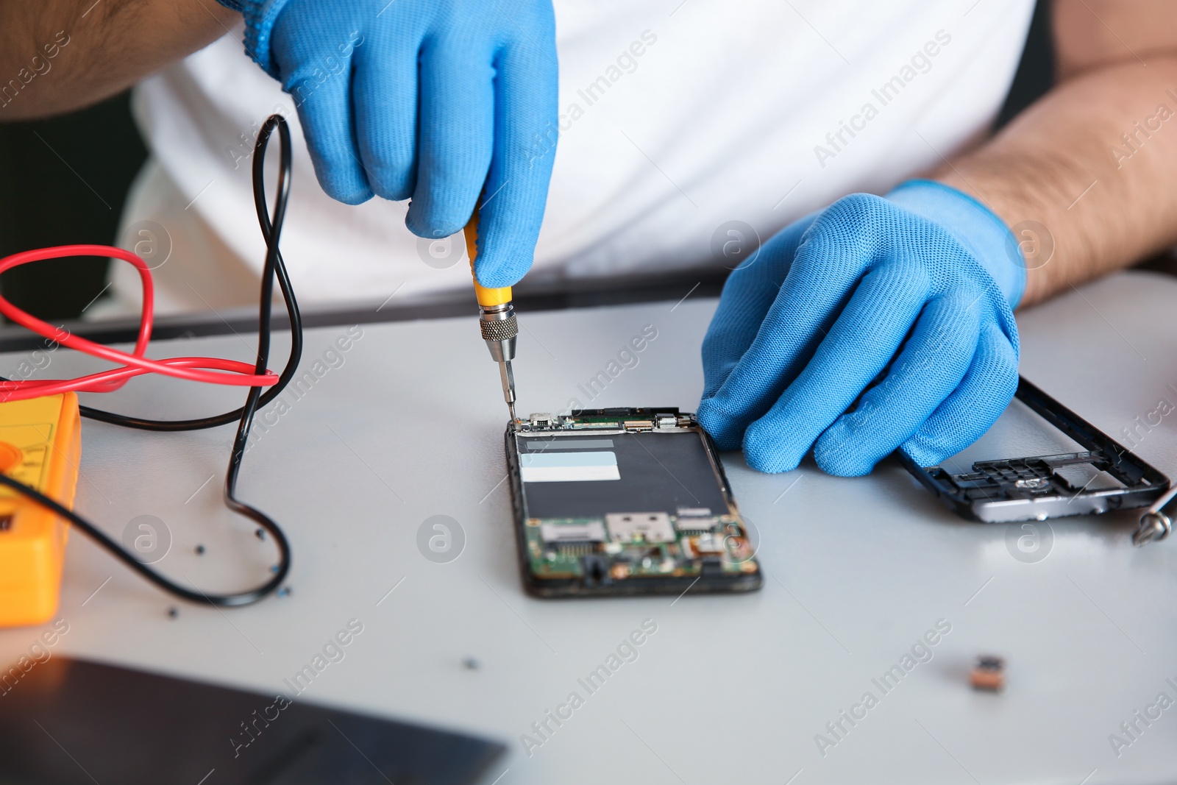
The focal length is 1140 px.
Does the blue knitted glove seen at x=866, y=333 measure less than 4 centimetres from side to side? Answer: No.
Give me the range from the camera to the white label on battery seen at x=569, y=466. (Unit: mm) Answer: Approx. 355 millimetres.
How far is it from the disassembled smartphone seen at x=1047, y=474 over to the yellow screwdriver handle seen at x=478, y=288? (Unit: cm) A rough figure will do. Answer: Approx. 19 centimetres.
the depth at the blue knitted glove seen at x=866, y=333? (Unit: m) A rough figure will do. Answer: Approx. 0.37 metres.
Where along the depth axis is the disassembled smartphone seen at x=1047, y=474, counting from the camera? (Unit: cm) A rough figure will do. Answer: Approx. 36 centimetres.
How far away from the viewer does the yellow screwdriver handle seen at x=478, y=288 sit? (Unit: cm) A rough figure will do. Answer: Approx. 38 centimetres.
